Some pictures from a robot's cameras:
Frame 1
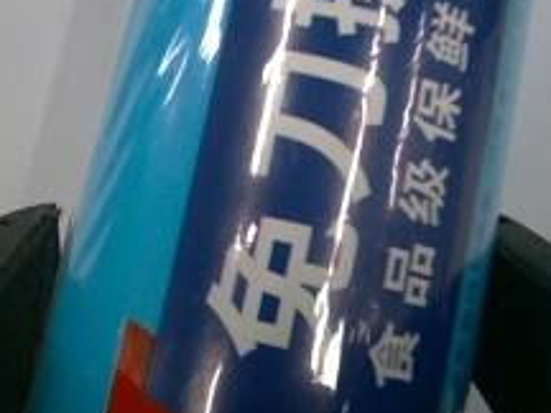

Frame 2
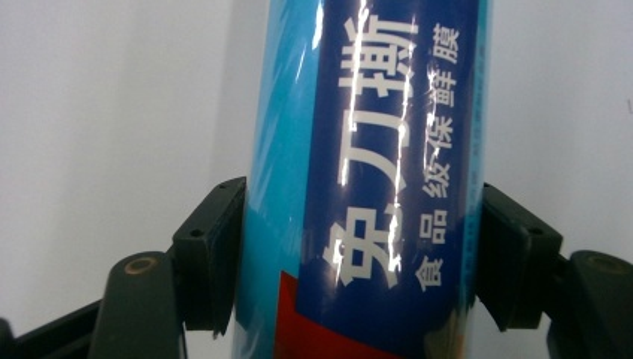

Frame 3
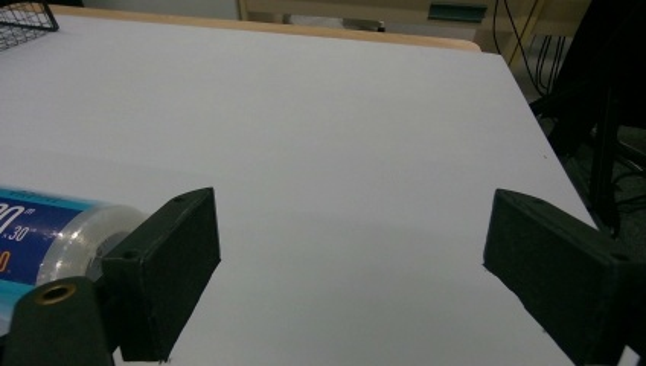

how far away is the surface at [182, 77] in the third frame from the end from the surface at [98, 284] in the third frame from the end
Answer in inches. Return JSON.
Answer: {"result_in": 1.0}
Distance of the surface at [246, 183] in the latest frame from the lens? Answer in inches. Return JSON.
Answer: {"result_in": 9.0}
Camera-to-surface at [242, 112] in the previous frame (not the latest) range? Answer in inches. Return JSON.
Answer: {"result_in": 4.8}
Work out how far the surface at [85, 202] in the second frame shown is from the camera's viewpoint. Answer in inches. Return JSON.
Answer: {"result_in": 5.1}
